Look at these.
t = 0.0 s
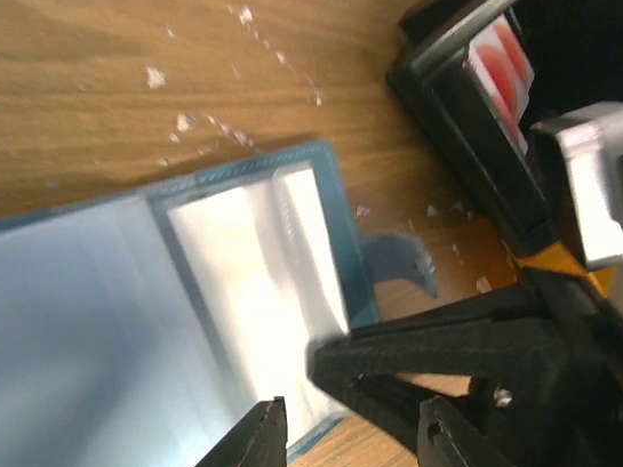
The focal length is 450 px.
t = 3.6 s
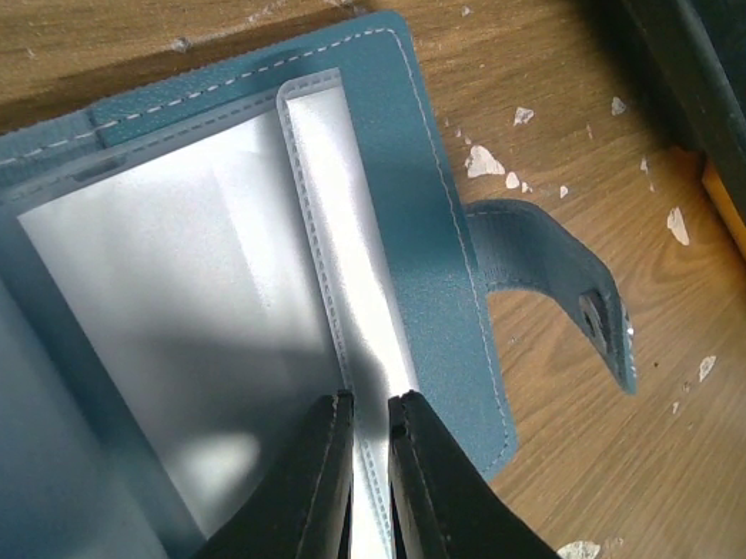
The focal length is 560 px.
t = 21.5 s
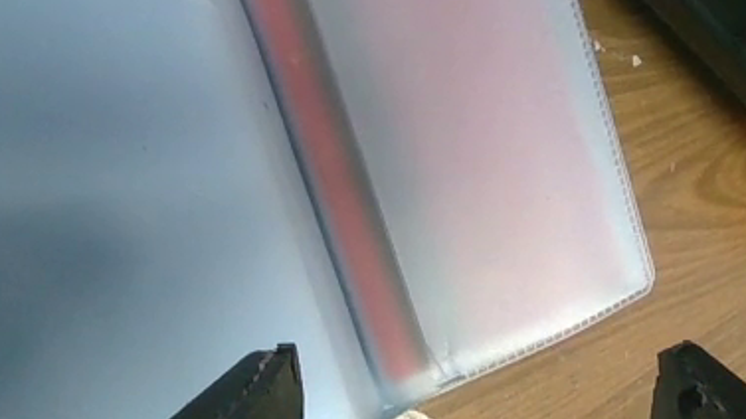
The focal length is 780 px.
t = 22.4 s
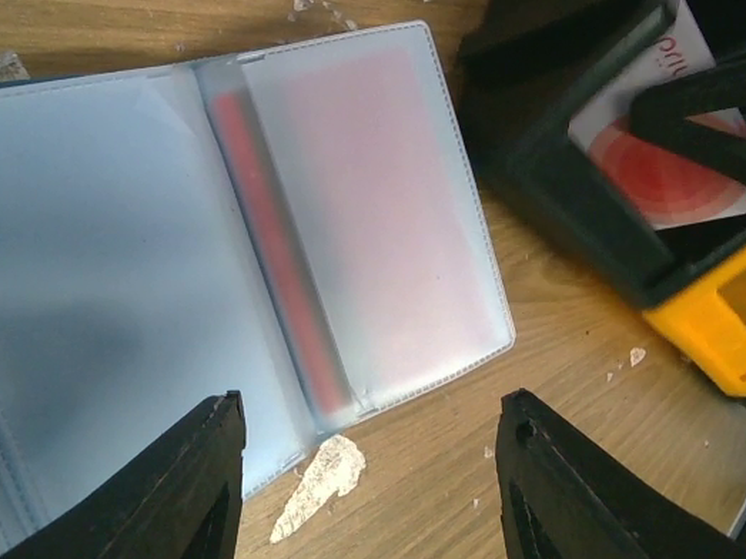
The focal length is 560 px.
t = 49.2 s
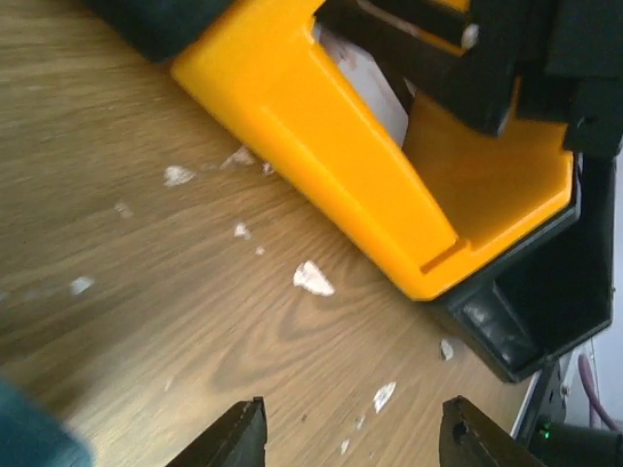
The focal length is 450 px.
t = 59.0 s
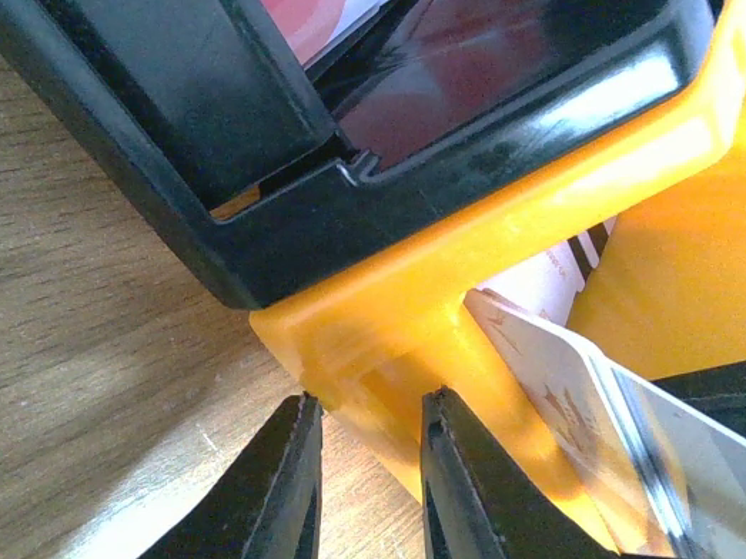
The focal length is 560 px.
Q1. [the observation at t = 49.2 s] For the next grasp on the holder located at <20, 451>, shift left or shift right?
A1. left

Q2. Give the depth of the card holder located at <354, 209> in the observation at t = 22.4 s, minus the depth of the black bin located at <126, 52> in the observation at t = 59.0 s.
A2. 7.9 cm

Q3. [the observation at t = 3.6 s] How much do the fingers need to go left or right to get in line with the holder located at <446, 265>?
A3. 1.5 cm right

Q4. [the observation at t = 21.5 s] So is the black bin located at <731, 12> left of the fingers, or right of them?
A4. right

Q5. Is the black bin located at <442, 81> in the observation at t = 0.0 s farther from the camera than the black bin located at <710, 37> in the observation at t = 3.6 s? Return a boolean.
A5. true

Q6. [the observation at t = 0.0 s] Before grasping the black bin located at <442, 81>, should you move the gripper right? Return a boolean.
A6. true

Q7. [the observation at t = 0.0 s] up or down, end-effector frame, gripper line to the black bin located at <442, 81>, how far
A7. 6.2 cm up

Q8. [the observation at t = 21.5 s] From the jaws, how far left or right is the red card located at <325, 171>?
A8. 2.6 cm left

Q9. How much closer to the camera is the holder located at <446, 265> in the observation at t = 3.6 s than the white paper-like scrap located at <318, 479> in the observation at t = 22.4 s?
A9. 4.2 cm

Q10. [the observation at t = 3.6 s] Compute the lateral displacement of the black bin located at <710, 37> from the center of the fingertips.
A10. 7.7 cm right

